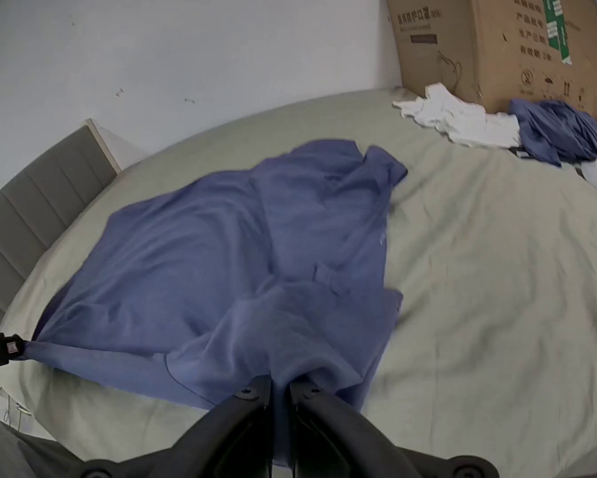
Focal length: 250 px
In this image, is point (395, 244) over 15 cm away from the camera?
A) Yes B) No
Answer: A
